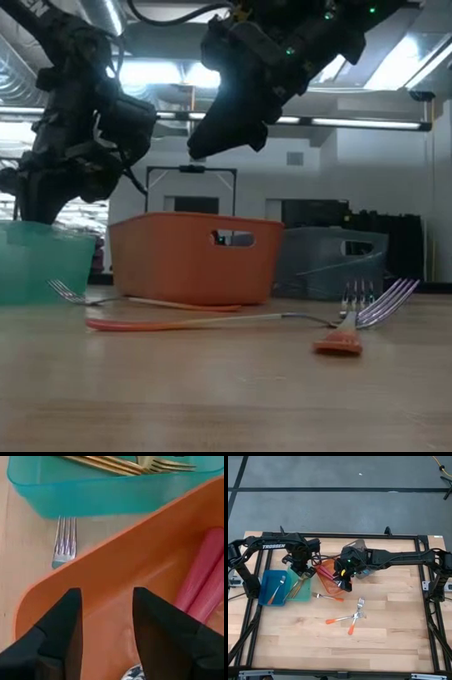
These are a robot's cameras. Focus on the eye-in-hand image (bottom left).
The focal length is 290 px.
What's the camera depth reading for point (94, 504) in inches?
Answer:
10.7 in
Give the depth of point (82, 558) relative to the camera. Use inches.
Answer:
7.6 in
What is the direct line distance between point (122, 461) and point (155, 673) in inches?
Answer:
10.4 in
Which sits further from the lens, point (193, 674) or point (156, 563)?
Answer:
point (156, 563)
Not the pixel distance, the real one: how far is point (156, 563) from point (128, 541) in inches?
Answer:
2.3 in
What's the depth to point (128, 541) in inches?
Answer:
8.4 in
